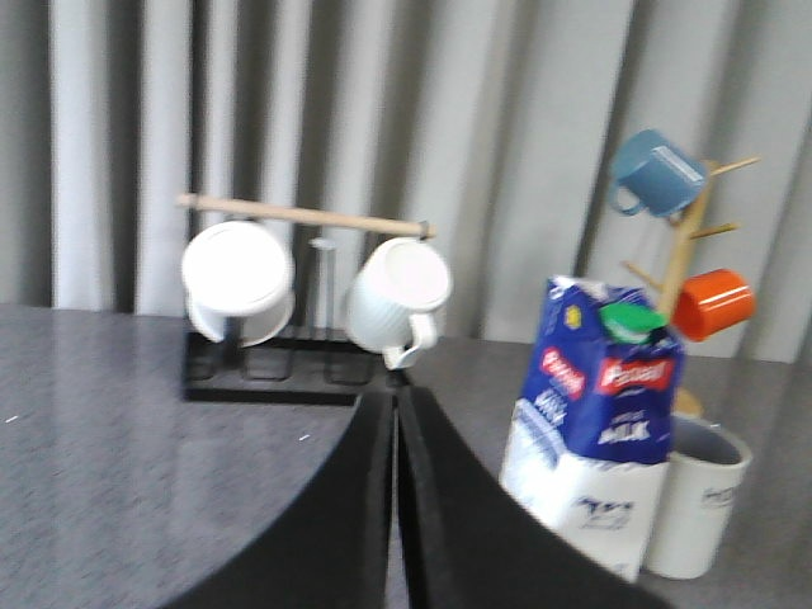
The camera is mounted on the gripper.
Give me the width of the green cap @ (629, 324), please.
Options: 2.5 cm | 3.8 cm
3.8 cm

